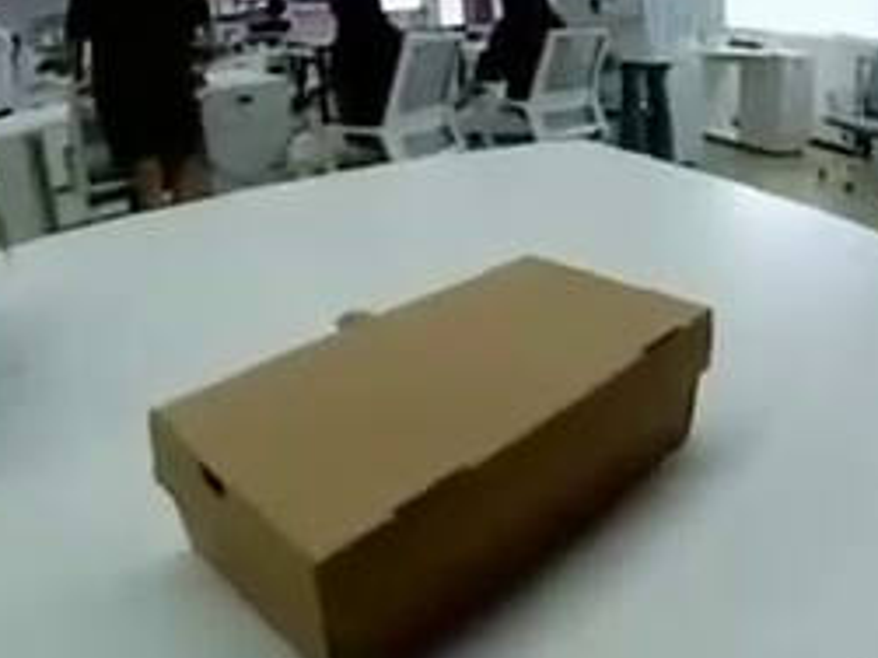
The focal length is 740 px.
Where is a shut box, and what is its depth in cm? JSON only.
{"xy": [435, 456], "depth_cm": 32.1}
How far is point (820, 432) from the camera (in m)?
0.48
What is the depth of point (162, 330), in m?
0.68
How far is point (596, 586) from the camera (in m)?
0.37
